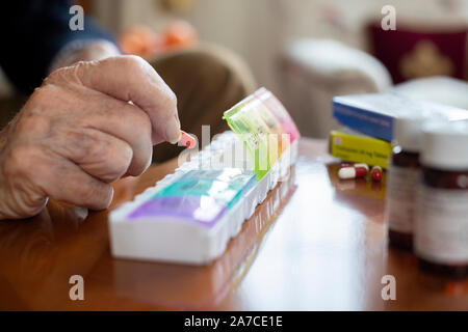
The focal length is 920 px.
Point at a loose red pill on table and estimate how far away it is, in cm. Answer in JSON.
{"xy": [353, 172], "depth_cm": 71.2}
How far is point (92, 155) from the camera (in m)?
0.59
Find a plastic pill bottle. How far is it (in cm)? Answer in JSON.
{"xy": [403, 182], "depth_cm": 53.8}
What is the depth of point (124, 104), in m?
0.60
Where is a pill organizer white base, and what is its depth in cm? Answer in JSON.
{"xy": [190, 232], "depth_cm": 52.4}
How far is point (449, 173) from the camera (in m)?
0.50
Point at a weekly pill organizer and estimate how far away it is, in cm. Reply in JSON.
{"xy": [209, 188], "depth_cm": 58.1}
